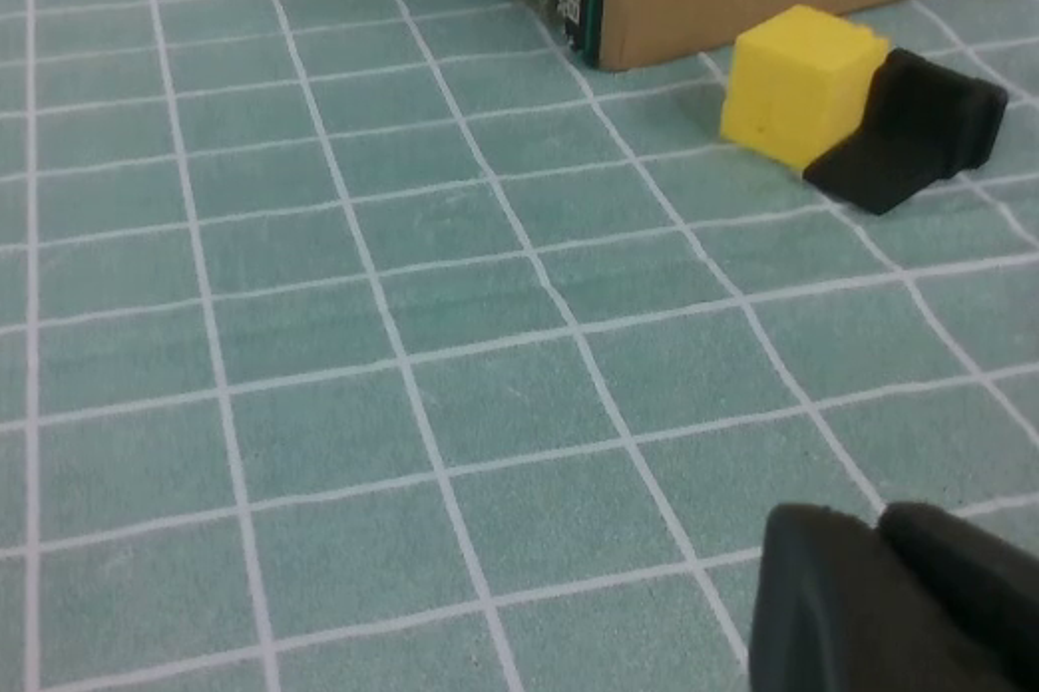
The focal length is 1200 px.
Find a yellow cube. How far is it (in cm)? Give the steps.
Position in the image: (807, 64)
Opposite edges: (769, 155), (825, 15)
Size in pixels = √((825 − 769)² + (155 − 15)²) = 151 px
Real size ≈ 4.9 cm
Distance = focal length × real size ÷ size in pixels = 1200 × 4.9 ÷ 151 = 38.9 cm
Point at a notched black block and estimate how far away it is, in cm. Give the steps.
Position in the image: (934, 118)
Opposite edges: (865, 209), (961, 74)
Size in pixels = √((961 − 865)² + (209 − 74)²) = 166 px
Real size ≈ 5.0 cm
Distance = focal length × real size ÷ size in pixels = 1200 × 5.0 ÷ 166 = 36.1 cm
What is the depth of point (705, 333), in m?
0.337
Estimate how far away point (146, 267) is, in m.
0.376
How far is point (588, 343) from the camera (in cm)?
33.6
